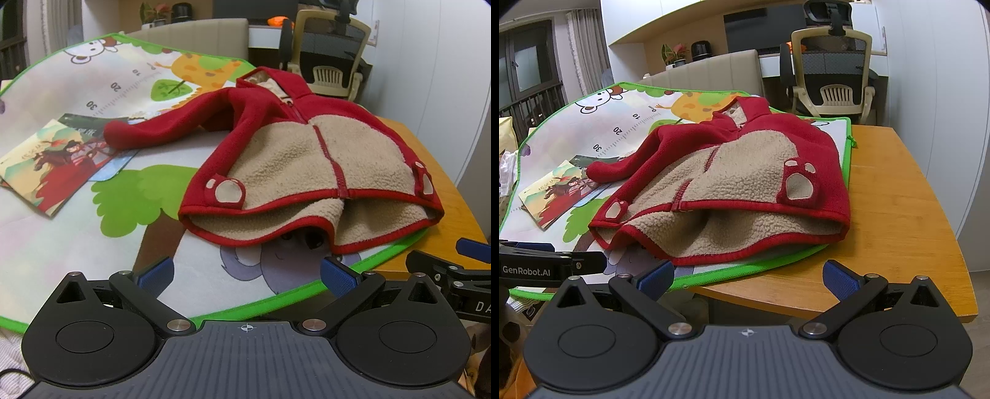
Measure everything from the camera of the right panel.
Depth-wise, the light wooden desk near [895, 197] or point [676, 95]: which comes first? light wooden desk near [895, 197]
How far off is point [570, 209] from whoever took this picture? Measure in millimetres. 376
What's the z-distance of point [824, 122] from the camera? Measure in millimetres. 570
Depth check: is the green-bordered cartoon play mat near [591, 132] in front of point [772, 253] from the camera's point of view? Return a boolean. False
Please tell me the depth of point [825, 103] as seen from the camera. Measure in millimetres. 1137
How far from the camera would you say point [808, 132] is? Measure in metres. 0.322
